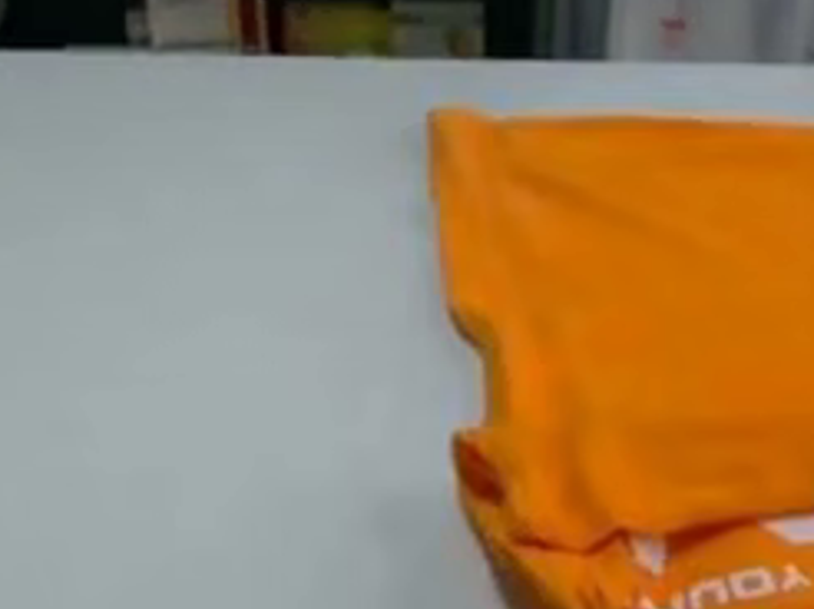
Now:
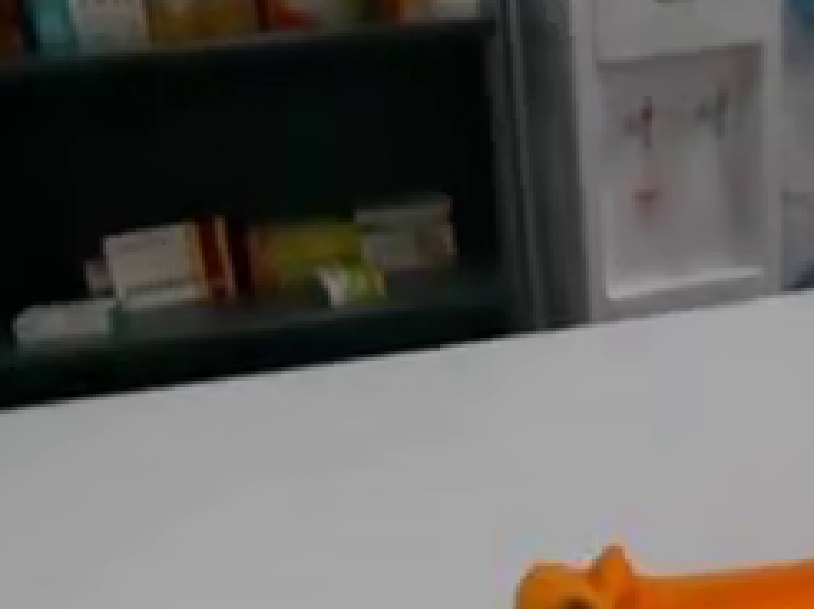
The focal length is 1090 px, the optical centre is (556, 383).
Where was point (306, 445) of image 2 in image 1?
[284, 106]
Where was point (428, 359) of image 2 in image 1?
[404, 66]
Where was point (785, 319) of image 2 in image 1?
[720, 80]
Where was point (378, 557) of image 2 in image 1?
[323, 178]
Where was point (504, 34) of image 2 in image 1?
out of view
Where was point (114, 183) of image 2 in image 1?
out of view
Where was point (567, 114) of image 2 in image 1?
out of view
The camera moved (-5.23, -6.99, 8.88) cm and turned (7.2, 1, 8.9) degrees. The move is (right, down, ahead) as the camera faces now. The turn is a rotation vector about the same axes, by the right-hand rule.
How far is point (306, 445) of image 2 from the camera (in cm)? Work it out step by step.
Match in image 1: (284, 106)
Lens distortion: small
Without the rotation = (284, 106) rotated by (-7.2, -1, -8.9) degrees = (241, 292)
Shift in y = 292 - 445 = -153 px
Pixels from centre = 292 - 383 = -91 px
Depth = (focal length × move down - pixels from centre × move ahead) / shift = (1090 × (-6.99) - (-91) × 8.88) / (-153) = (-7619.1 - (-808.08)) / (-153) = -6811.02 / (-153) = 44.5 cm
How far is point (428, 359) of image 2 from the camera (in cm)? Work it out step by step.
Match in image 1: (404, 66)
Lens distortion: small
Without the rotation = (404, 66) rotated by (-7.2, -1, -8.9) degrees = (353, 237)
Shift in y = 237 - 359 = -122 px
Pixels from centre = 237 - 383 = -146 px
Depth = (focal length × move down - pixels from centre × move ahead) / shift = (1090 × (-6.99) - (-146) × 8.88) / (-122) = (-7619.1 - (-1296.48)) / (-122) = -6322.62 / (-122) = 51.8 cm
